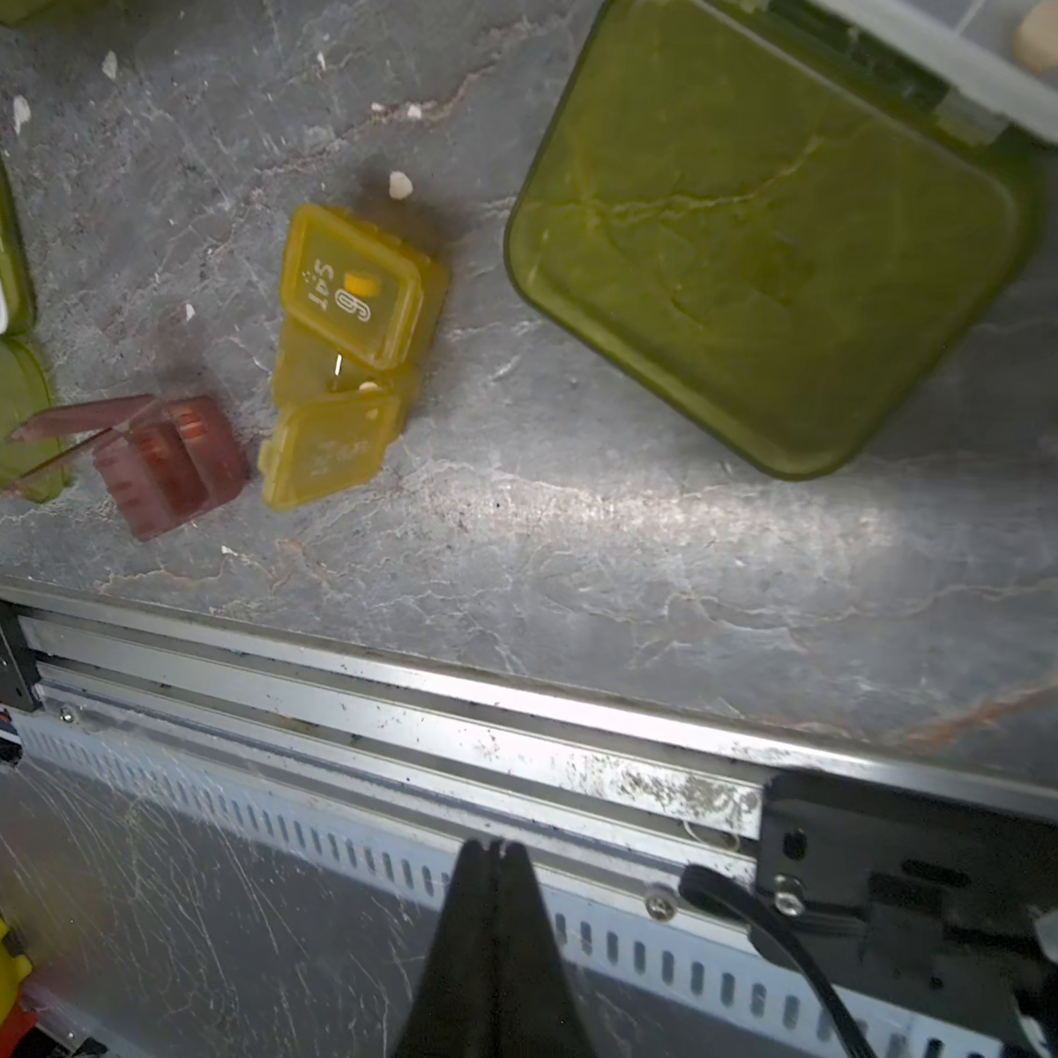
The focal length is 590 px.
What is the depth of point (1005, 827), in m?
0.163
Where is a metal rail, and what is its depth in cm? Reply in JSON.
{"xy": [420, 725], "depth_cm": 24.9}
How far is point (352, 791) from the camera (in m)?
0.283
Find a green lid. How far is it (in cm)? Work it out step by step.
Location: (761, 239)
Endpoints: (549, 128), (955, 343)
Apparent size = sqrt((955 - 549)**2 + (343 - 128)**2) = 459 px
Actual size ~ 10.6 cm
Depth = focal length * actual size / apparent size = 590 * 10.6 / 459 = 13.6 cm
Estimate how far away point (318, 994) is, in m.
0.368
